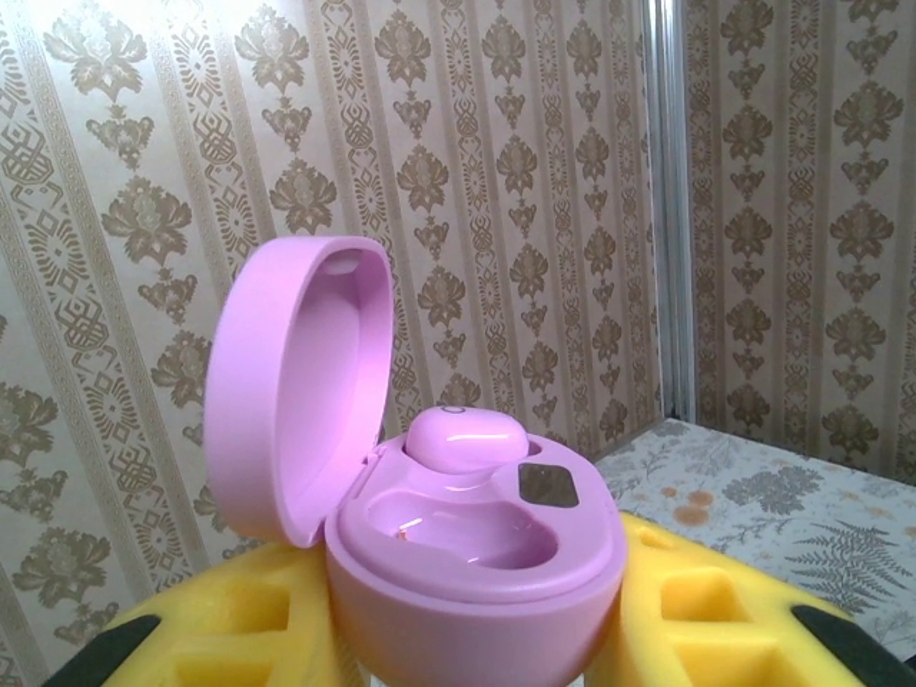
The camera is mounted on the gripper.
**wondering how long the seated earbud seen at (465, 437) is**
Roughly 0.020m

**How far is the seated earbud seen at (465, 437) from where the picture was taken?**
Roughly 0.090m

